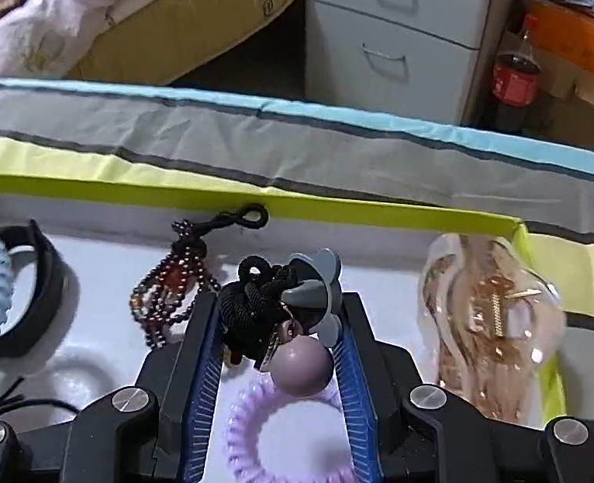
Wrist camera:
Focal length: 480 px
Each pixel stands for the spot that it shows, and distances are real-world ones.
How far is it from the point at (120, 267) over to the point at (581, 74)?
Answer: Looks like 1016 millimetres.
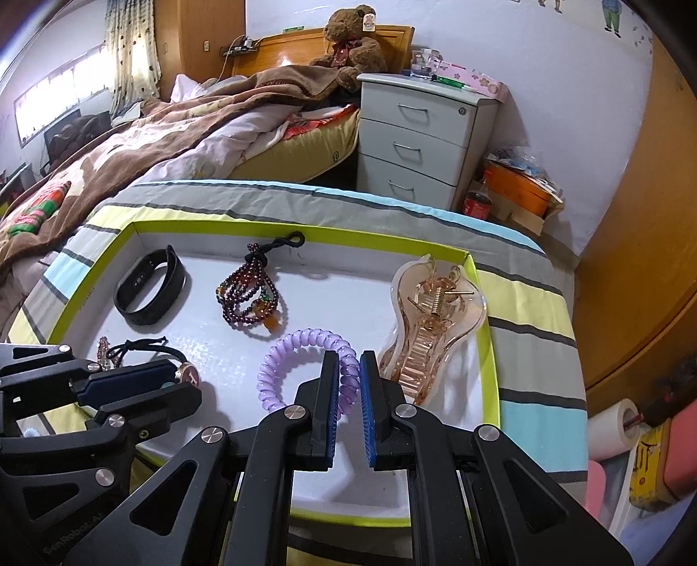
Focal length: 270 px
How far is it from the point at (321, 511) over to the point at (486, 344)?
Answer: Looks like 112 millimetres.
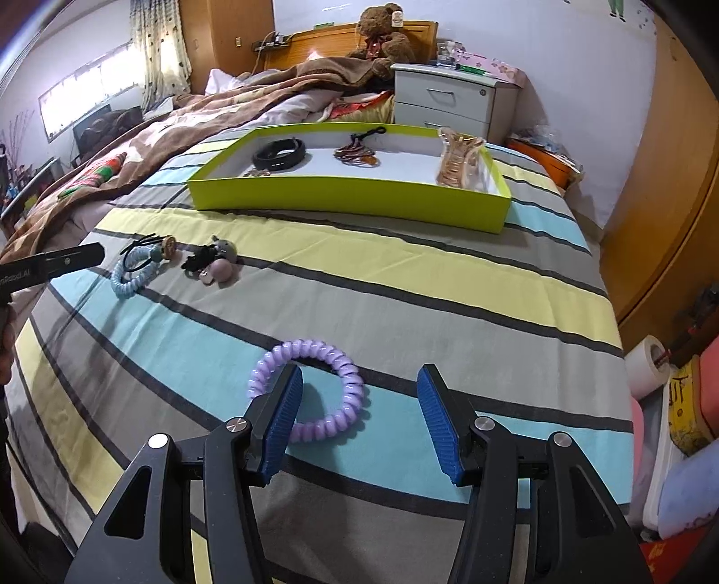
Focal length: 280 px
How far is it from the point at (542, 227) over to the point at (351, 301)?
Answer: Looks like 184 millimetres.
